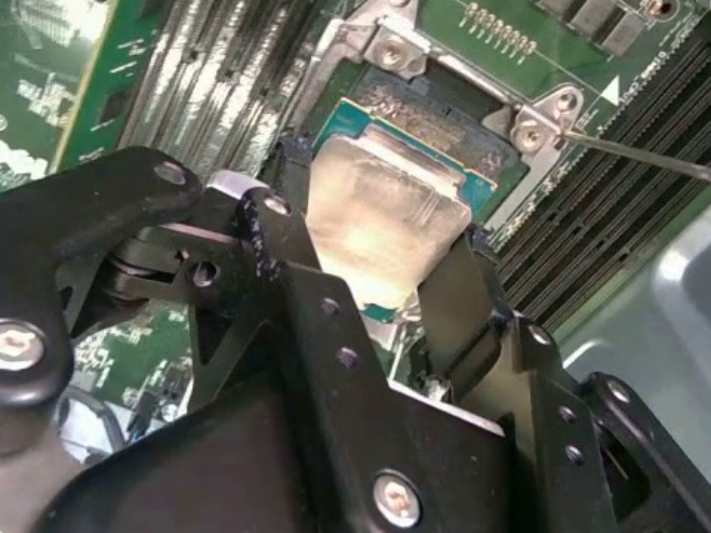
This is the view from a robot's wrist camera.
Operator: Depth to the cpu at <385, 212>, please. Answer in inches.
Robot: 5.7 inches
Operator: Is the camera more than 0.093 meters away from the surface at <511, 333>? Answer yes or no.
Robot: yes
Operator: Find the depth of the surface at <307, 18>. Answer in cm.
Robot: 14.9 centimeters
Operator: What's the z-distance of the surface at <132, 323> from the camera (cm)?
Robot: 21.2 centimeters
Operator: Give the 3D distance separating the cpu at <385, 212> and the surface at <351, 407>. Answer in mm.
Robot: 79 millimeters
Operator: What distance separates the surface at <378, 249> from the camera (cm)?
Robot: 15.0 centimeters
